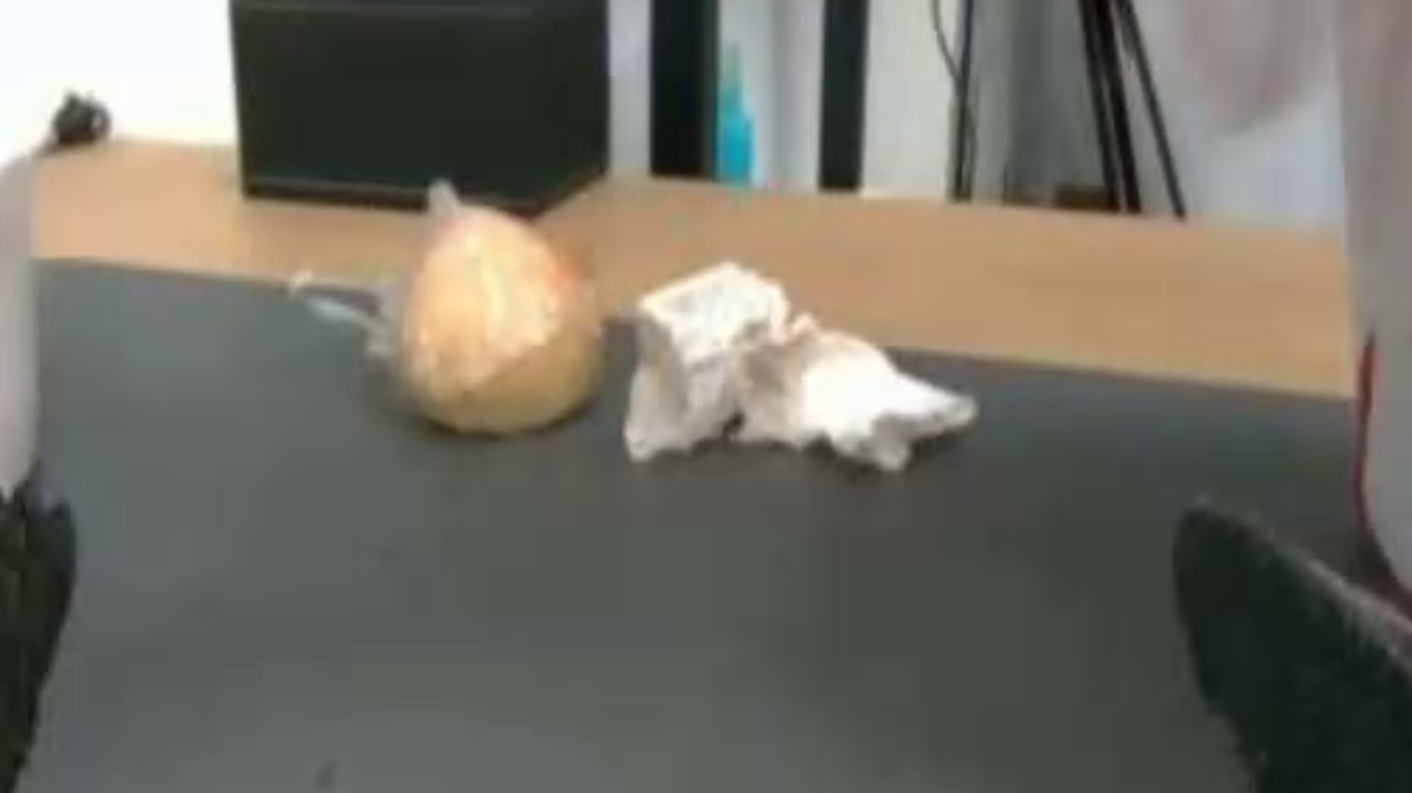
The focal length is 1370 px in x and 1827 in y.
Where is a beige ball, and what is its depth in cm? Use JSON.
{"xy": [499, 341], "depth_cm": 49.6}
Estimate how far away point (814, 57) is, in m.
1.53
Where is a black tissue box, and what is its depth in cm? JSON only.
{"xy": [378, 94], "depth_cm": 79.7}
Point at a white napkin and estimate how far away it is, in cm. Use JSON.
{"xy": [732, 355], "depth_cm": 47.2}
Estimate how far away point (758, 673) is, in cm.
37.1
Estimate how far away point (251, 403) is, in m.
0.55
